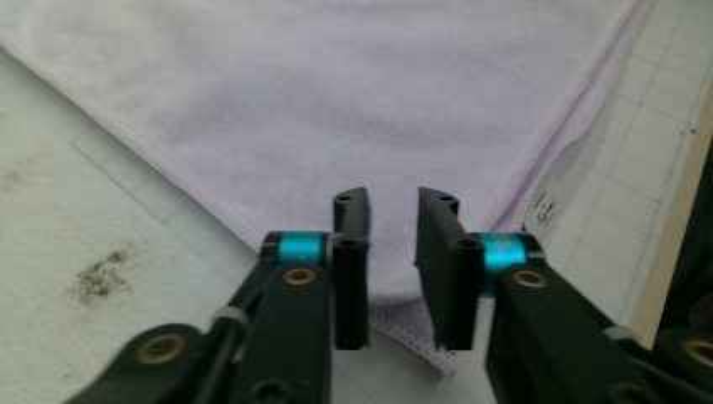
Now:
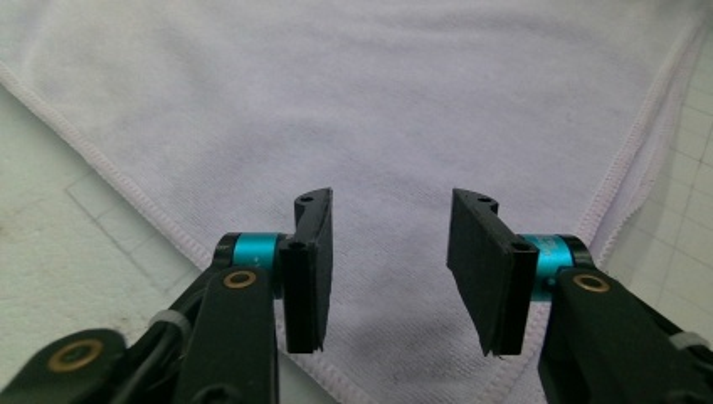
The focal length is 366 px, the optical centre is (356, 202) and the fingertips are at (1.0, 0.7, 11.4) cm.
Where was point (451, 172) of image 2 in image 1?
[413, 112]
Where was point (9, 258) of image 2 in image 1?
[27, 199]
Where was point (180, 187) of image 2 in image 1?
[173, 135]
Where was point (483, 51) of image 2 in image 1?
[448, 9]
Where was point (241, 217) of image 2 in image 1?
[227, 157]
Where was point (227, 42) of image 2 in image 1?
[209, 5]
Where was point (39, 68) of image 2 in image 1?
[37, 35]
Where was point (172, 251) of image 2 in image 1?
[168, 189]
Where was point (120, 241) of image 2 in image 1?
[122, 183]
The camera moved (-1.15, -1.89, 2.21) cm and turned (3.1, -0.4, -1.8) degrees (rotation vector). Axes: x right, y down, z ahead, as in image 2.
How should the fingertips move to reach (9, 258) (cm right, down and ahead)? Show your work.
In image 1: (27, 199)
Lens distortion: small
With the camera's turn undone = (27, 199) rotated by (-3.1, 0.4, 1.8) degrees = (31, 209)
Parallax in y = 209 − 258 = -49 px
Pixels from centre = 209 − 202 = 7 px
Depth = (focal length × move down − pixels from centre × move ahead) ÷ parallax = (366 × (-1.89) − 7 × 2.21) ÷ (-49) = (-691.74 − 15.47) ÷ (-49) = -707.21 ÷ (-49) = 14.4 cm
Right of the camera = (x − centre x) × depth ÷ focal length = (9 − 356) × 14.4 ÷ 366 = -13.7 cm
Down from the camera = (y − centre y) × depth ÷ focal length = (258 − 202) × 14.4 ÷ 366 = 2.2 cm
Offset = (right, down, depth) − fingertips = (-13.7, 2.2, 14.4) − (1.0, 0.7, 11.4) = (-14.7, 1.5, 3.0) cm
Between the fingers? no
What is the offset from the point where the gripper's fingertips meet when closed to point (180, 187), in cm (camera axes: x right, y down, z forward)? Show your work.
In image 1: (173, 135)
Lens distortion: small
With the camera's turn undone = (173, 135) rotated by (-3.1, 0.4, 1.8) degrees = (180, 150)
Parallax in y = 150 − 187 = -37 px
Pixels from centre = 150 − 202 = -52 px
Depth = (focal length × move down − pixels from centre × move ahead) ÷ parallax = (366 × (-1.89) − (-52) × 2.21) ÷ (-37) = (-691.74 − (-114.92)) ÷ (-37) = -576.82 ÷ (-37) = 15.6 cm
Right of the camera = (x − centre x) × depth ÷ focal length = (180 − 356) × 15.6 ÷ 366 = -7.5 cm
Down from the camera = (y − centre y) × depth ÷ focal length = (187 − 202) × 15.6 ÷ 366 = -0.6 cm
Offset = (right, down, depth) − fingertips = (-7.5, -0.6, 15.6) − (1.0, 0.7, 11.4) = (-8.5, -1.3, 4.2) cm
Between the fingers? no
